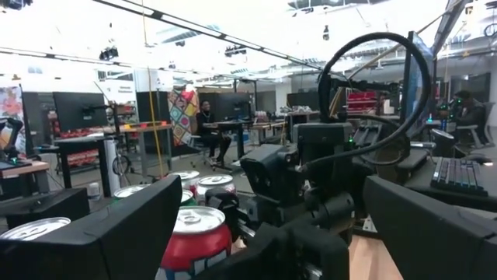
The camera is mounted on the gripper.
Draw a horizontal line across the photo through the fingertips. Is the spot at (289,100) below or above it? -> Above.
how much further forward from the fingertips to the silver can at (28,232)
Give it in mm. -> 99
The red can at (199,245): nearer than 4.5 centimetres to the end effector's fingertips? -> No.
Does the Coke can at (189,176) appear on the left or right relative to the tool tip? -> left
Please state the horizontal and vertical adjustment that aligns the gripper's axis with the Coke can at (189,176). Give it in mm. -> left: 114 / down: 141
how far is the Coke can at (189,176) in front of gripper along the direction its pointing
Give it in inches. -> 11.0
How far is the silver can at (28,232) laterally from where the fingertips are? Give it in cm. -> left: 22.5
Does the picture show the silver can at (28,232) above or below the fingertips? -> Below.
